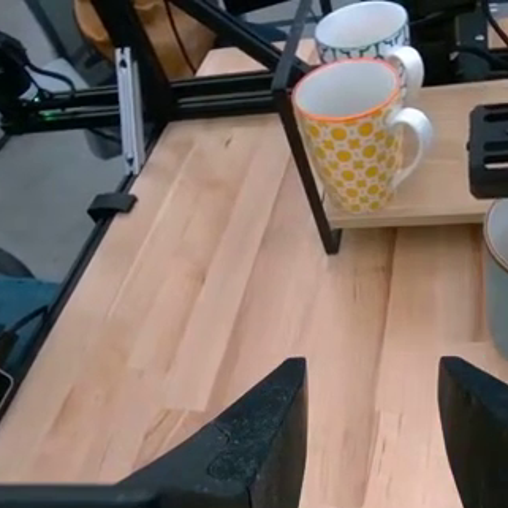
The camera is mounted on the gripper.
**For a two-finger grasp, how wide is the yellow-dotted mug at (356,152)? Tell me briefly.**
Approximately 8.4 centimetres.

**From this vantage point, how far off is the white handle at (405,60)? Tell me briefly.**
The camera is 43.1 centimetres from the white handle at (405,60).

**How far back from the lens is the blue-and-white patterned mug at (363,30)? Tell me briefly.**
That's 44.4 centimetres.

